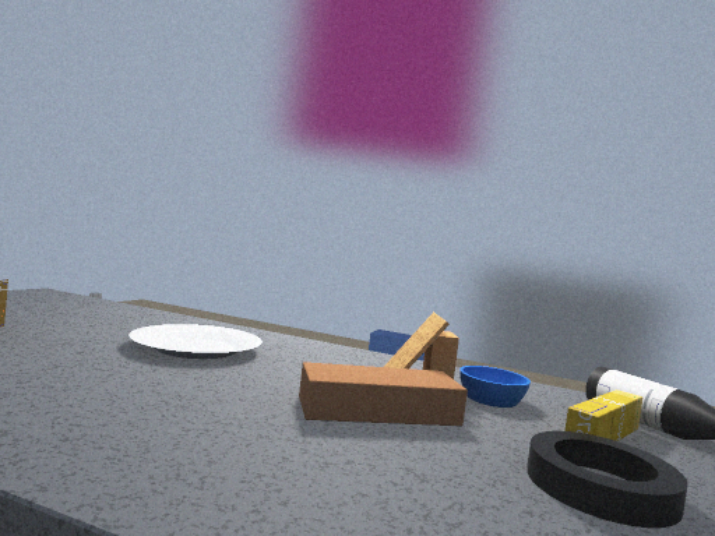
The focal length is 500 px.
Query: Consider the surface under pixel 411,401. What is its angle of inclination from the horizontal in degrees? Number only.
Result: 90
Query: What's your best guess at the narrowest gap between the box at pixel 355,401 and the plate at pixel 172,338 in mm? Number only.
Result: 134
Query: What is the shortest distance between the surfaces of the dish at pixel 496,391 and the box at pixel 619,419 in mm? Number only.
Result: 75
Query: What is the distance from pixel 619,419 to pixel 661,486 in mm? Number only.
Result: 159
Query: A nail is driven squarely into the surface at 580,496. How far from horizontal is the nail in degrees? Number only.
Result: 0
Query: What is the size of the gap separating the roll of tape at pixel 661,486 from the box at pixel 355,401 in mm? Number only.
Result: 82
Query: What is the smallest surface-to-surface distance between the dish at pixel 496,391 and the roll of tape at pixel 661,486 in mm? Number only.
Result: 119
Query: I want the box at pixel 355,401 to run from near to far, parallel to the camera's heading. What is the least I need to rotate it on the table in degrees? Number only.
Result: 78
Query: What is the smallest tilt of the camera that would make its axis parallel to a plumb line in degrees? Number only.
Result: 87
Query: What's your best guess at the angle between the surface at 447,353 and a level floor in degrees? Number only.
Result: 90
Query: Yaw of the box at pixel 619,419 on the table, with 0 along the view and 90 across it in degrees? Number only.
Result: 45
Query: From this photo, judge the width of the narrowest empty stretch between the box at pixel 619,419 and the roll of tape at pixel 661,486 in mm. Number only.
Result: 12
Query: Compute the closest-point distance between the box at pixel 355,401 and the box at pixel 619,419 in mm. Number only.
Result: 97
